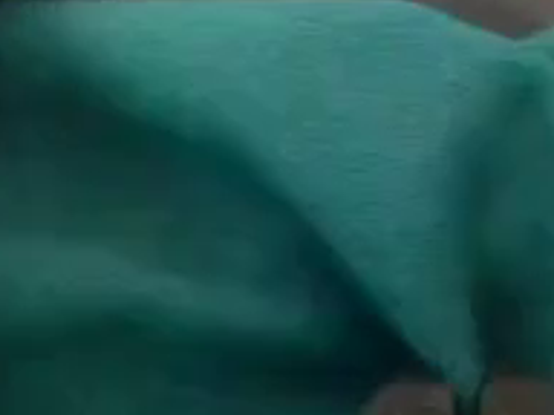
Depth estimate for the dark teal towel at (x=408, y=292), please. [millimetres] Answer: roughly 93 millimetres
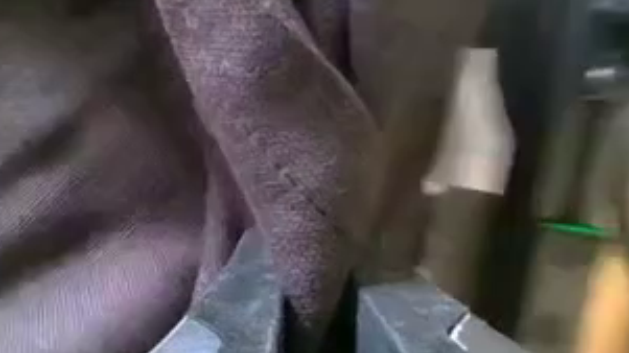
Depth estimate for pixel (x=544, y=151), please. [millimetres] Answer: roughly 190 millimetres
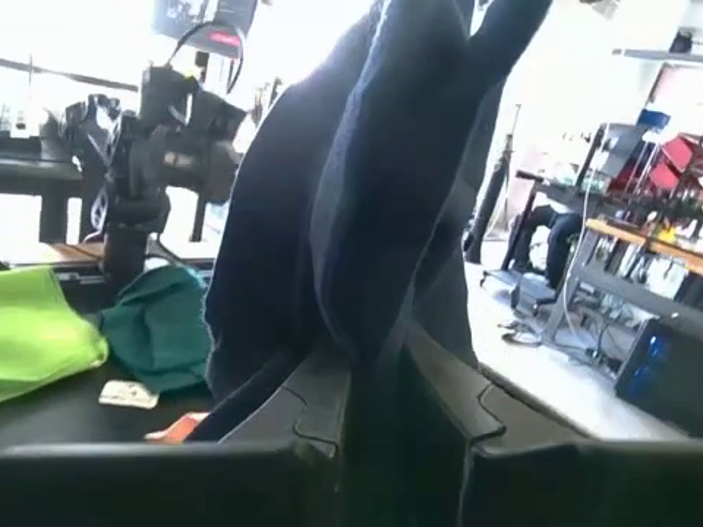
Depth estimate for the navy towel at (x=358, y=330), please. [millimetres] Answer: roughly 86 millimetres
